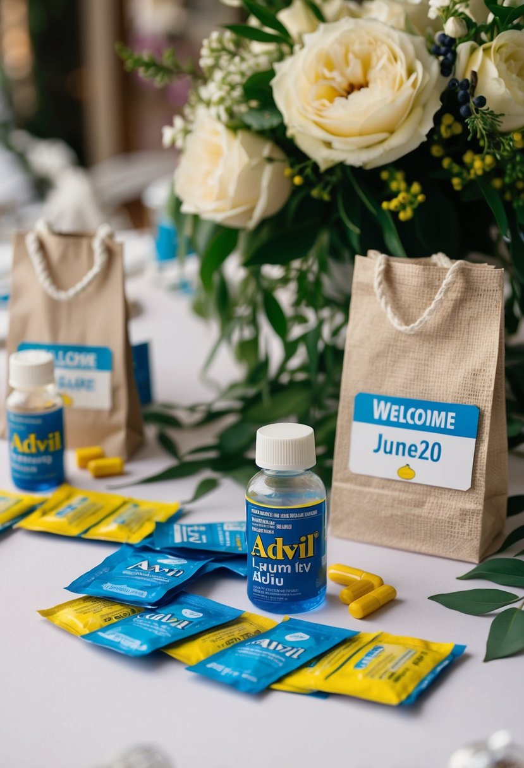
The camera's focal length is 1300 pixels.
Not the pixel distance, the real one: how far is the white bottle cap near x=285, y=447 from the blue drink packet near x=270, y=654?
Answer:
0.088 metres
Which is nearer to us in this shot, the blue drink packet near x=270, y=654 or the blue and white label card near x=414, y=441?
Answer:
The blue drink packet
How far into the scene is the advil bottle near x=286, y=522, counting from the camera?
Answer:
0.548 metres
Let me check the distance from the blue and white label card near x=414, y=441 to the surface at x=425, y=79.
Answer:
0.173 metres
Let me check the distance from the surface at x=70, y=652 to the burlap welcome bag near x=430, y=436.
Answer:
0.193 metres
